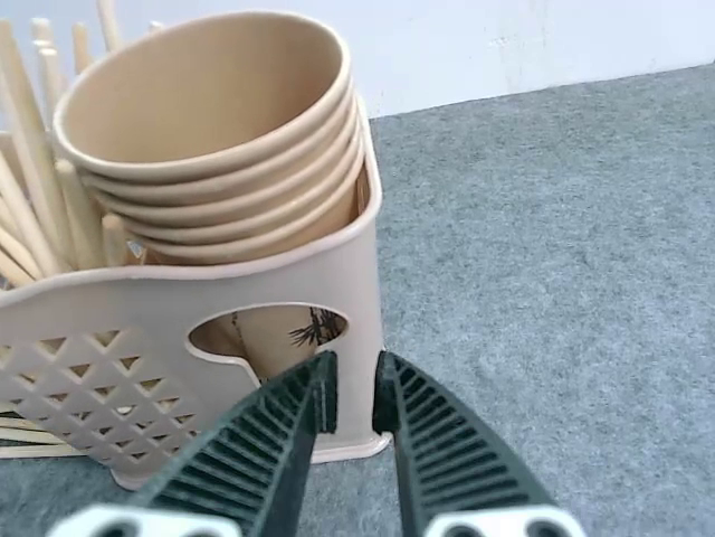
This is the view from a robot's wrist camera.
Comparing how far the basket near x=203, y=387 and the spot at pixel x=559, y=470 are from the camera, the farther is the spot at pixel x=559, y=470.
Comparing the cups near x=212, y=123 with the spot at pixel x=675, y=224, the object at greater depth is the spot at pixel x=675, y=224.
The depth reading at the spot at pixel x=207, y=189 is 4 in.
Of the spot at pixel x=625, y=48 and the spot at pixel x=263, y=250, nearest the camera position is the spot at pixel x=263, y=250.
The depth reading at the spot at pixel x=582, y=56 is 19 in.
